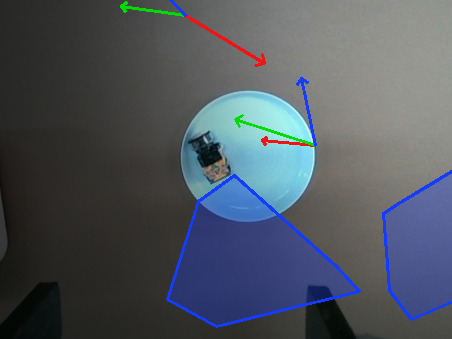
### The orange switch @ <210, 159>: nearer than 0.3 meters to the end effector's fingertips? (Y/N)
N

